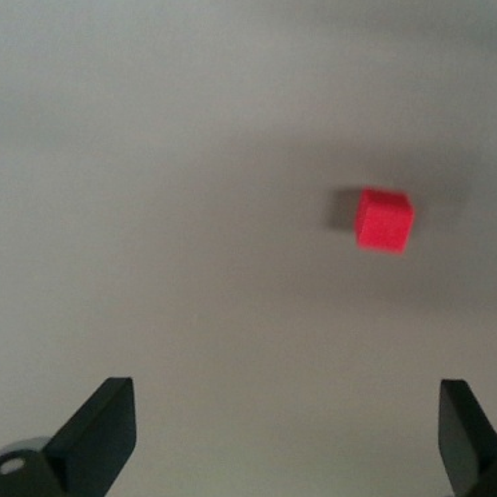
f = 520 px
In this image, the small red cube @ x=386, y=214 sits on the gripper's right.
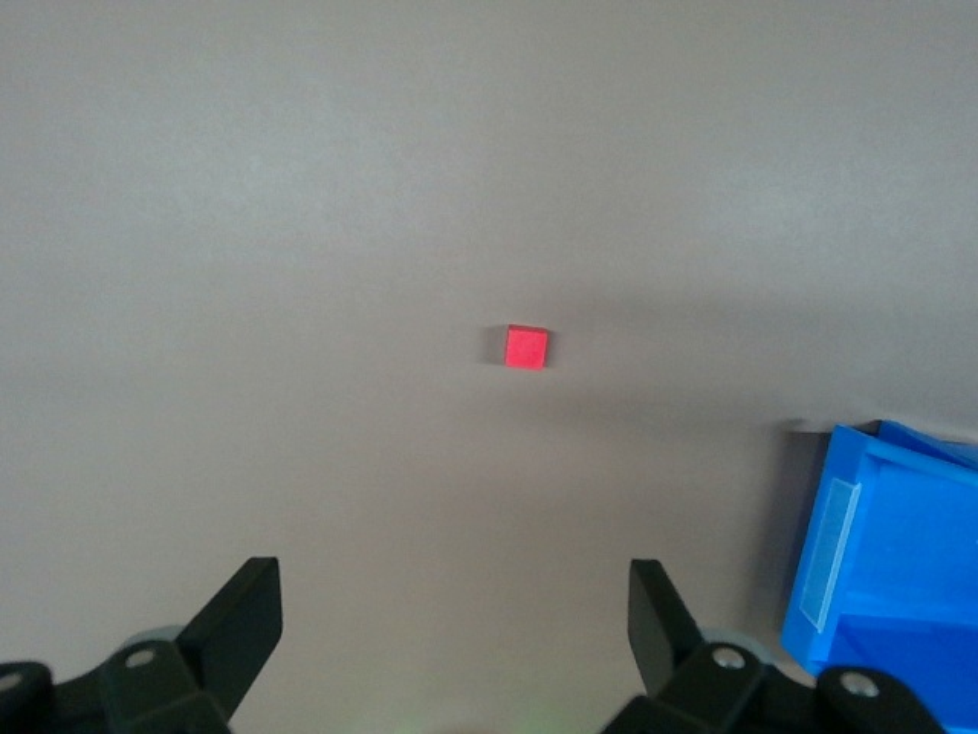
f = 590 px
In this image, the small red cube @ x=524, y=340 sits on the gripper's right.
